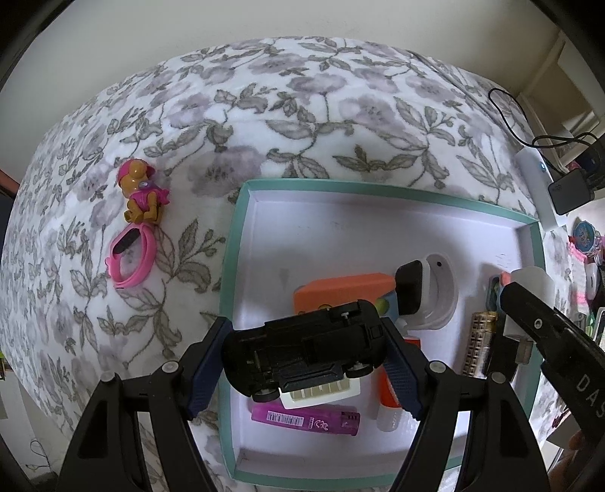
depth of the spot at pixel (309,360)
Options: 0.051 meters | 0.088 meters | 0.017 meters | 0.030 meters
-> 0.088 meters
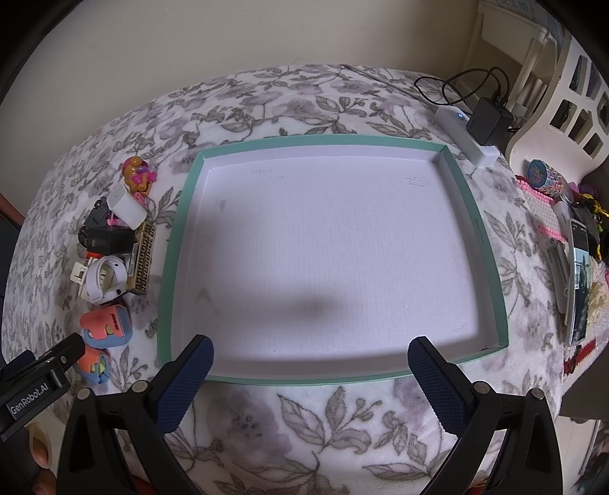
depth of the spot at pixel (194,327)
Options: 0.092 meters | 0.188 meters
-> 0.188 meters
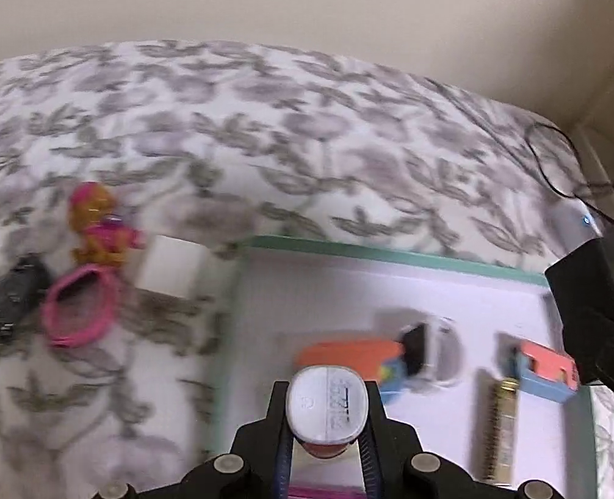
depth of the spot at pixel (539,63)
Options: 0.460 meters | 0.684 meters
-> 0.460 meters
